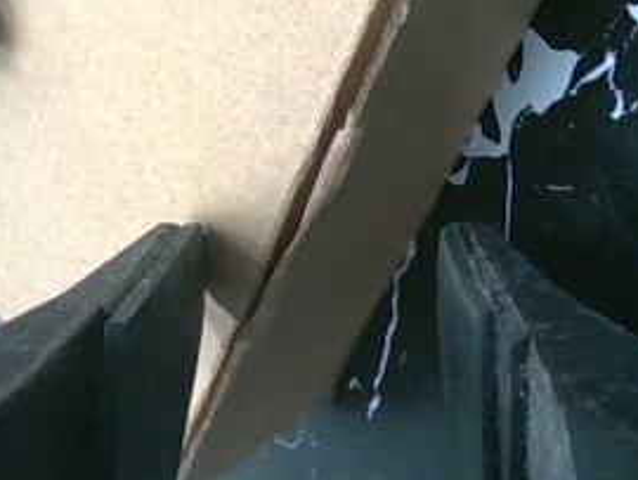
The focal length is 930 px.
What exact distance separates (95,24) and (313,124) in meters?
0.05

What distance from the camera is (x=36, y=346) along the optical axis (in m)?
0.10

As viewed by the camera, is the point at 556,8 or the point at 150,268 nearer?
the point at 150,268

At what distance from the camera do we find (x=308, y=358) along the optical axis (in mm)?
179

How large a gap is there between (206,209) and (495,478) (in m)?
0.06

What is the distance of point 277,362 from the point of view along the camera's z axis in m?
0.17

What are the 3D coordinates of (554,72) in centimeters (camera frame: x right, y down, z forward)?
(3.9, -2.8, 15.0)

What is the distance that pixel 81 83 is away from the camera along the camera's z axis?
167 millimetres

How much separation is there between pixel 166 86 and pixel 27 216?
2.27 inches

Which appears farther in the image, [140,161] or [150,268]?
[140,161]

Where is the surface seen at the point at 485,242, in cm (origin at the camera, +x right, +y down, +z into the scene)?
(2.3, 0.0, 12.9)

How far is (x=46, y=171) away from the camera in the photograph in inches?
7.18

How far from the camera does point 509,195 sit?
163mm

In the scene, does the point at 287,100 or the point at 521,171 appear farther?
the point at 521,171

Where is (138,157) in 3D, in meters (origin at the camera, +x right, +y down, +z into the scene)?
(-0.031, -0.014, 0.159)

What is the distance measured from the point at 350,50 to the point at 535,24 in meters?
0.05

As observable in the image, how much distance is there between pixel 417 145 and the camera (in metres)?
0.15

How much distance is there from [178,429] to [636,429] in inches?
3.37

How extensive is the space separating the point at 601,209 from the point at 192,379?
0.07 meters

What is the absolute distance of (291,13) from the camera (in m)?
0.13

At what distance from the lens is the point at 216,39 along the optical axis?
0.455ft
